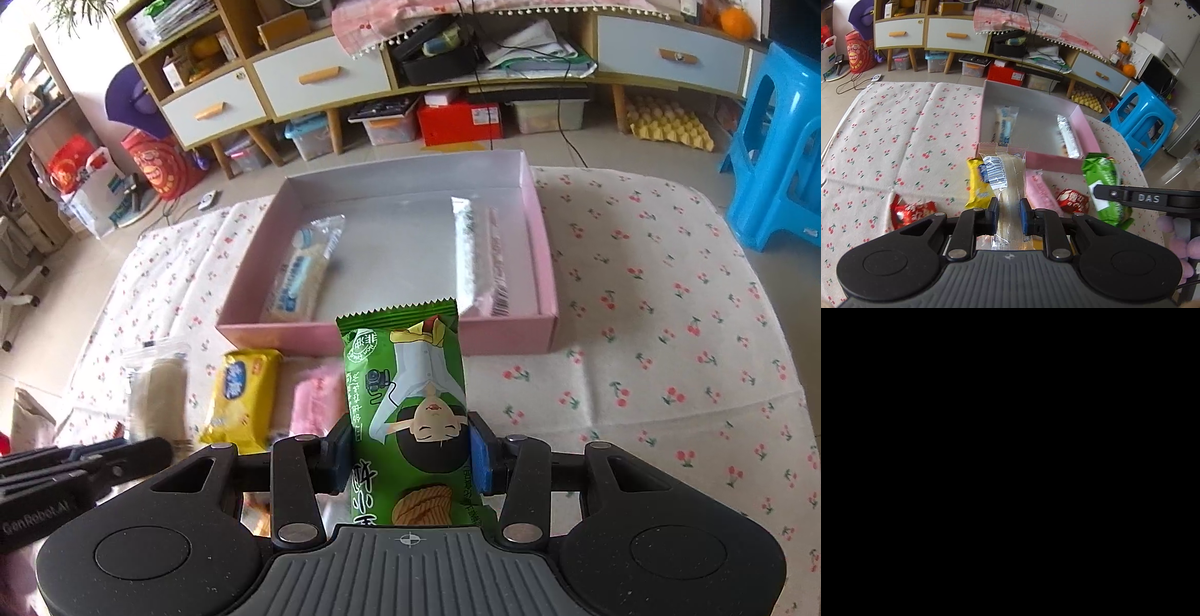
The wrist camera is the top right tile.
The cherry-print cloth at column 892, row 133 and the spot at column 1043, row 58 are 959 millimeters apart.
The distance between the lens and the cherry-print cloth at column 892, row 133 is 274 millimeters.
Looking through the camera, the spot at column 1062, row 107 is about 435 millimeters away.
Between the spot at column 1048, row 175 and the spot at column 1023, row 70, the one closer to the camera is the spot at column 1048, row 175.
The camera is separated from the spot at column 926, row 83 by 381 millimeters.
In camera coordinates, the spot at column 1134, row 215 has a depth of 316 millimeters.
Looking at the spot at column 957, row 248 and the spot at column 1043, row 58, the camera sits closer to the spot at column 957, row 248.
